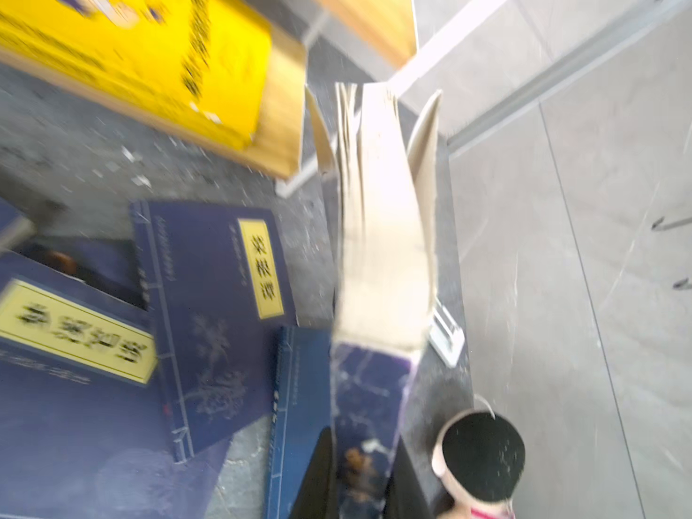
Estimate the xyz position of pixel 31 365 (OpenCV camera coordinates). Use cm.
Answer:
(-19.1, 6.1, 20.2)

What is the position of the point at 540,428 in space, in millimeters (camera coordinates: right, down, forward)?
(302, 246, 469)

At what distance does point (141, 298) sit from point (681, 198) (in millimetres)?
637

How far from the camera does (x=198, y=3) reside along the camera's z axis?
30.6 centimetres

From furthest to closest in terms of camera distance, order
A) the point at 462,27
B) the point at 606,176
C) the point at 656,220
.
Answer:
the point at 606,176
the point at 656,220
the point at 462,27

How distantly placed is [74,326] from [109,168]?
0.441ft

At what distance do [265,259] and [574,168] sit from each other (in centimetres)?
53.5

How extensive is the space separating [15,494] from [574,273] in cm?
63.7

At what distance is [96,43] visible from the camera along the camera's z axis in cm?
24.4

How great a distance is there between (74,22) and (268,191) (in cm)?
19.0

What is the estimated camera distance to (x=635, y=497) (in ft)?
1.21

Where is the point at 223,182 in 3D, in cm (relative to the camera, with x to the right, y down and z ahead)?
(-12.8, -7.6, 34.3)

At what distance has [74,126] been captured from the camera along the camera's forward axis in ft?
0.91

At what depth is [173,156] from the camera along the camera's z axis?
0.32 m

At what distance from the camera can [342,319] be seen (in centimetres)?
5.5

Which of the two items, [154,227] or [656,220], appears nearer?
[154,227]

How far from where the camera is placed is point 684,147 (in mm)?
414

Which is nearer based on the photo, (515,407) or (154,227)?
(154,227)

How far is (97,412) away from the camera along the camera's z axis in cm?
21.5

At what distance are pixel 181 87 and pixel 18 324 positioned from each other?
0.20 m

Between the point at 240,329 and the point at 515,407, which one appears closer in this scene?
the point at 240,329

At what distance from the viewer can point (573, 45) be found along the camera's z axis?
53.7 centimetres

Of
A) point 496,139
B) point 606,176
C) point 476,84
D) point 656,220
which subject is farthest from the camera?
point 496,139
